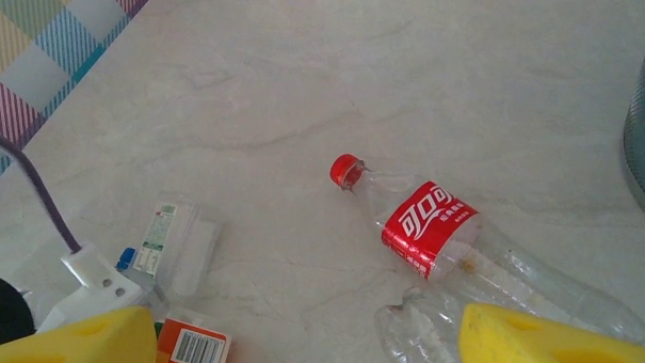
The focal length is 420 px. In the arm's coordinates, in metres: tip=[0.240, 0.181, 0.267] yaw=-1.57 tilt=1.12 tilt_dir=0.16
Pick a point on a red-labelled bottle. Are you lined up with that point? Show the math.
Red-labelled bottle: at (426, 216)
Going straight down, the gripper lands: below the picture
Offset right in the picture ≈ 0.032 m
Offset up in the picture ≈ 0.129 m
Picture right, in the arm's axes = (cos(yaw), sin(yaw)) = (cos(-1.57), sin(-1.57)) = (0.001, -1.000)
Picture up, in the arm's axes = (-sin(yaw), cos(yaw)) = (1.000, 0.001)
Move = offset right × picture right + offset up × picture up = 0.032 × (0.001, -1.000) + 0.129 × (1.000, 0.001) = (0.129, -0.032) m
Target = tip + move = (0.240, 0.181) + (0.129, -0.032) = (0.369, 0.149) m
Length of the move = √(0.129² + (-0.032)²) = 0.133 m
Lined up (within 0.02 m)? 0.133 ≥ 0.02, so no
